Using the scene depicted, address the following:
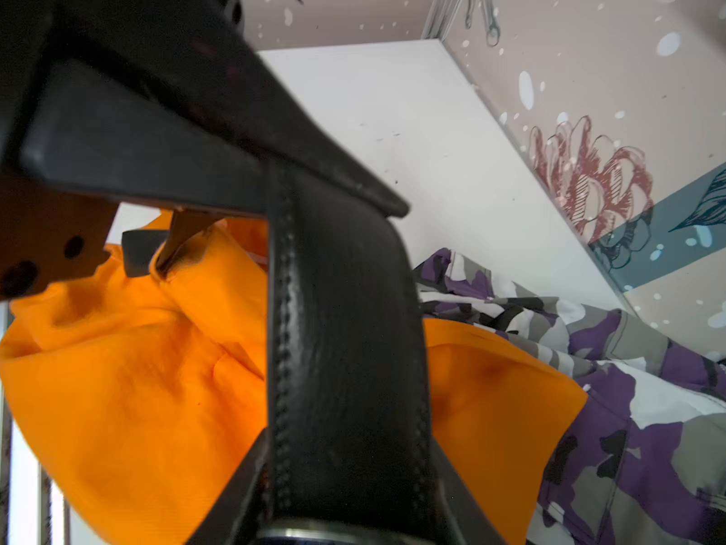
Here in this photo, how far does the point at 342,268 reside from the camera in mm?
66

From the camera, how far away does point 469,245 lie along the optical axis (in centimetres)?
47.1

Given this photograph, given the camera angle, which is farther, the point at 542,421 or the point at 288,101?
the point at 542,421

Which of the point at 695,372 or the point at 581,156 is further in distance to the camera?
the point at 581,156

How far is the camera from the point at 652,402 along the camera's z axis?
13.57 inches

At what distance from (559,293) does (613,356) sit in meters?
0.102

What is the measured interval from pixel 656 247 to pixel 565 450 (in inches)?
13.38

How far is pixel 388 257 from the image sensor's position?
74 millimetres

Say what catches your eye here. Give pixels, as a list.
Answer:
- black belt (336, 330)

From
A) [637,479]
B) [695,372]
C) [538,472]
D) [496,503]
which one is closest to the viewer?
[496,503]

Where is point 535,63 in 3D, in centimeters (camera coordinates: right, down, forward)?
(30.6, -34.9, 56.2)

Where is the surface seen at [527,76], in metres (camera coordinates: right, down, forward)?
(0.301, -0.338, 0.581)

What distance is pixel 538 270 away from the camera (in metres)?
0.480

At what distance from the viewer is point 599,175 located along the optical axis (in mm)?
518

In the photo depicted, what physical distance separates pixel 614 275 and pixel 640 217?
3.70 inches

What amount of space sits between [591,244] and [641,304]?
0.110 m

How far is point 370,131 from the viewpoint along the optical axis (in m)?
0.525

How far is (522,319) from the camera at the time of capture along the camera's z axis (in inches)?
13.47
